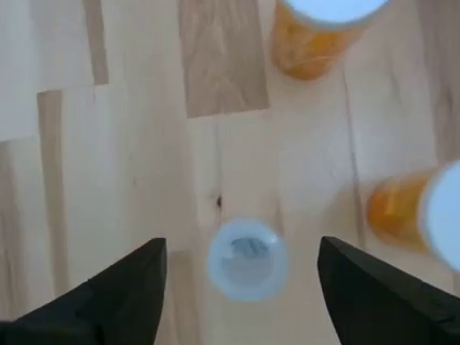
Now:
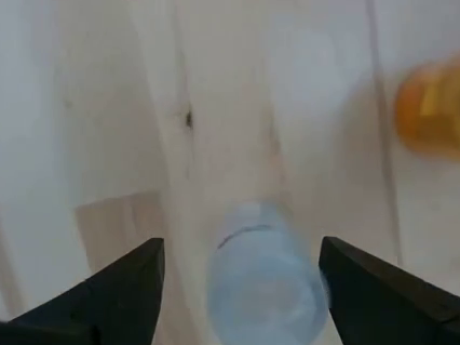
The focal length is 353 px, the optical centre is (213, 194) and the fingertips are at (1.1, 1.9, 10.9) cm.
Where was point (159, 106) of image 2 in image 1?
[198, 189]
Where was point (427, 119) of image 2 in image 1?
[387, 217]
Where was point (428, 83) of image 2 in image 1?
[390, 193]
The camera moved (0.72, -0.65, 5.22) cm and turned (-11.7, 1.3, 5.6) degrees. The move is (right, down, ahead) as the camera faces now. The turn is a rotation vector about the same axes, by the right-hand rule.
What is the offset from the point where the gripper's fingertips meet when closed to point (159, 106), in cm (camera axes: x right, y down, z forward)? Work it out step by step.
Same point in image 1: (198, 189)
Lens distortion: small, but the shift is too small to rely on once the turn is undone
Estimated depth ~ 14.2 cm
Right of the camera = (x - centre x) * depth / focal length = (159 - 213) * 14.2 / 353 = -2.2 cm
Down from the camera = (y - centre y) * depth / focal length = (106 - 194) * 14.2 / 353 = -3.5 cm
From the fingertips = (right, down, depth) - fingertips = (-2.2, -3.5, 14.2) - (1.1, 1.9, 10.9) = (-3.3, -5.4, 3.3) cm
Between the fingers? no
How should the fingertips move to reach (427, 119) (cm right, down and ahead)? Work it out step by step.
Same point in image 1: (387, 217)
Lens distortion: small
Without the rotation = (387, 217) rotated by (11.7, -1.3, -5.6) degrees = (377, 128)
Disparity in x = 377 - 427 = -50 px
Pixels from centre = 377 - 213 = 164 px
Depth = (focal length * move right - pixels from centre * move ahead) / disparity = (353 * 0.72 - 164 * 5.22) / (-50) = (254.16 - 856.08) / (-50) = -601.92 / (-50) = 12.0 cm
Right of the camera = (x - centre x) * depth / focal length = (427 - 213) * 12.0 / 353 = 7.3 cm
Down from the camera = (y - centre y) * depth / focal length = (119 - 194) * 12.0 / 353 = -2.5 cm
From the fingertips = (right, down, depth) - fingertips = (7.3, -2.5, 12.0) - (1.1, 1.9, 10.9) = (6.2, -4.4, 1.1) cm
Between the fingers? no
